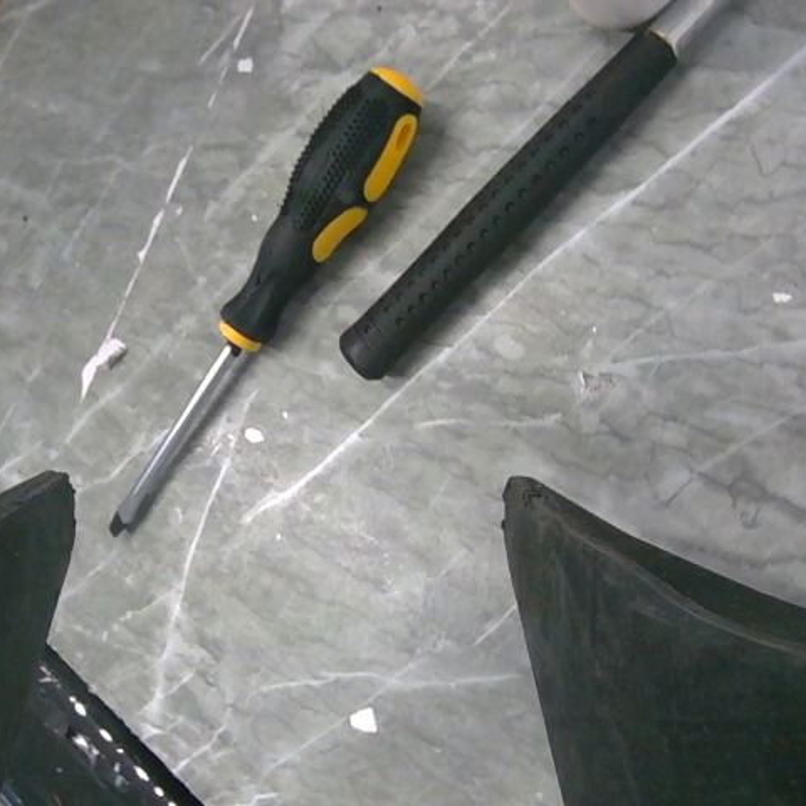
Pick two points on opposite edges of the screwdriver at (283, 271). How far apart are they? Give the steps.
True size ~ 19.9 cm
Opposite edges: (130, 527), (402, 74)
Size in the image = sqrt((402 - 130)**2 + (527 - 74)**2) = 528 px
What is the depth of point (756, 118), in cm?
19.9
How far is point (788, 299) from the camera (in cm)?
19.4
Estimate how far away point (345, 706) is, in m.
0.251
